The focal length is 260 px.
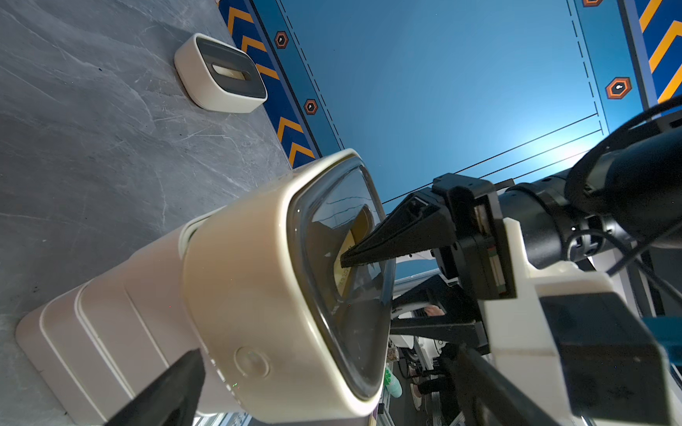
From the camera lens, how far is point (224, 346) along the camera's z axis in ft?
0.377

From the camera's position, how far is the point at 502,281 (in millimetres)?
166

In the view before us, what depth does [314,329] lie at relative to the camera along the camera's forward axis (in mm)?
103

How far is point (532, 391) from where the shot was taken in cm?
9.5

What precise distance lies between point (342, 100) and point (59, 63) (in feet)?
1.916

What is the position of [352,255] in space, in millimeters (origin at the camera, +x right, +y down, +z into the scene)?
(7, 28, 184)

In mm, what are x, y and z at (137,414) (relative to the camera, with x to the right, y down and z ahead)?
(-51, 47, 63)

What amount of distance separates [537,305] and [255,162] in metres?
0.617

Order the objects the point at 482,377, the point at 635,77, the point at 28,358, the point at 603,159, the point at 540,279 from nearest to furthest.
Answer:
the point at 482,377
the point at 540,279
the point at 603,159
the point at 28,358
the point at 635,77

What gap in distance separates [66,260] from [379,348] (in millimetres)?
340

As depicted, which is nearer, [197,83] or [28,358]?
[28,358]

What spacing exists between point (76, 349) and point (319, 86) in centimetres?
74.2

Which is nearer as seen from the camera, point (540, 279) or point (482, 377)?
point (482, 377)

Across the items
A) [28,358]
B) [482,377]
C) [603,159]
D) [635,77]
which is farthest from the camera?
[635,77]

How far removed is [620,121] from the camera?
23.87 inches

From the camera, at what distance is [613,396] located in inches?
3.38

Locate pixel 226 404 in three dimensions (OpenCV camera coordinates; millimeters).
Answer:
(-72, 112, 159)

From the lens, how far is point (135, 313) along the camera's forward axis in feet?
0.534

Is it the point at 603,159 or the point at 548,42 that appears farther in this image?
the point at 548,42

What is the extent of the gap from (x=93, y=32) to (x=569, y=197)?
23.73 inches

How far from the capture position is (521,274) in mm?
122

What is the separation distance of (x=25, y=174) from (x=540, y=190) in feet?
1.554

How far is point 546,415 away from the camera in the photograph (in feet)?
0.220
